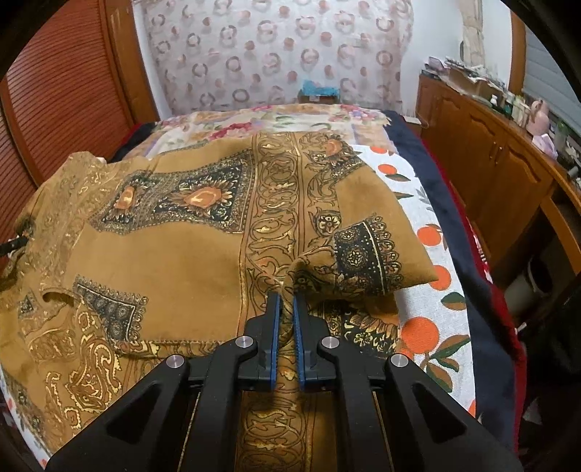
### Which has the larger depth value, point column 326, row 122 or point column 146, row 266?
That would be point column 326, row 122.

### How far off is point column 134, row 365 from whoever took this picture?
Somewhere near 10.1 cm.

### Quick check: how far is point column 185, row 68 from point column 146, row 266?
Around 221.6 cm, point to point.

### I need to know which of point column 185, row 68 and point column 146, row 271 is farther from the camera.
Point column 185, row 68 is further away.

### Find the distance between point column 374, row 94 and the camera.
Approximately 150.3 cm.

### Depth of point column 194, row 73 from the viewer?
I'd say 149.0 cm.

